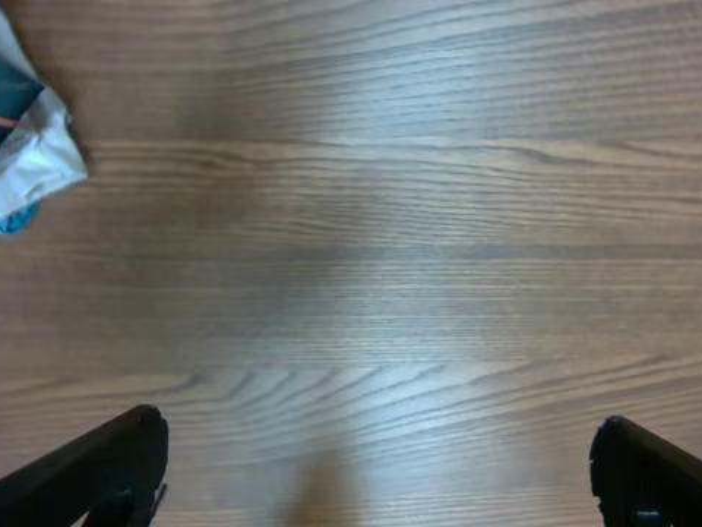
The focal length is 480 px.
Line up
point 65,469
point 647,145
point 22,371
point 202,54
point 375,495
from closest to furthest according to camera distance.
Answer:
point 65,469 < point 202,54 < point 647,145 < point 22,371 < point 375,495

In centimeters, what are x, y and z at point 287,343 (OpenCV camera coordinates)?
(-4.4, 5.7, 34.2)

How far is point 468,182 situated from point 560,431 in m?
0.221

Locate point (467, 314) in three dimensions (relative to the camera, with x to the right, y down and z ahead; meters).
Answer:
(0.085, 0.037, 0.341)

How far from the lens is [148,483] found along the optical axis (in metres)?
0.092

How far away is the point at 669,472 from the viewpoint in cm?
6.8

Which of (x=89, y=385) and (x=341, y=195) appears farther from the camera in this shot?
(x=89, y=385)

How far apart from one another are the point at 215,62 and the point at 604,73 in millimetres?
246

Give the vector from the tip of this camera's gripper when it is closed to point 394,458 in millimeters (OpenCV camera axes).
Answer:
(29, 121, 279)

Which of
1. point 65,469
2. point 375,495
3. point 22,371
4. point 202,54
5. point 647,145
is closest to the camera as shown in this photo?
point 65,469

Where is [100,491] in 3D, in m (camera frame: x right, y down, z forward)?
(-0.040, 0.036, 0.077)

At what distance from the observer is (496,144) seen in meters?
0.308

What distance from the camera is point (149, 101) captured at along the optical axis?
293 mm

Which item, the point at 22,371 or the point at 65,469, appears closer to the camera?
the point at 65,469

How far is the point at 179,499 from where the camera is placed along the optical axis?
1.230 ft

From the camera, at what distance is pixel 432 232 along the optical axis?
32.3 centimetres

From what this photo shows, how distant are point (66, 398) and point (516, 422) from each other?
33.5cm

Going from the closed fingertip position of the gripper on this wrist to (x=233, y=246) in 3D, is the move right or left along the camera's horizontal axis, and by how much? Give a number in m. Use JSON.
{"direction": "left", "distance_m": 0.083}

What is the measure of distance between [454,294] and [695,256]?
18.6 centimetres

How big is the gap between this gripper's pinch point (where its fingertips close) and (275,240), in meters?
0.237

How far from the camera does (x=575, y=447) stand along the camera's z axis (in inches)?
14.97

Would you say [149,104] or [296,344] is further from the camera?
[296,344]

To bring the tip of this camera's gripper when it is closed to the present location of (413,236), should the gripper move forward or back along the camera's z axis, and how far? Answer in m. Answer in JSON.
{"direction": "forward", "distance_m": 0.228}

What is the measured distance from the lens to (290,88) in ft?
0.962

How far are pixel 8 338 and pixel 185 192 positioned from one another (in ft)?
0.519

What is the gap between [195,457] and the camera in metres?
0.365

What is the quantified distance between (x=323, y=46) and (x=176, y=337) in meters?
0.215
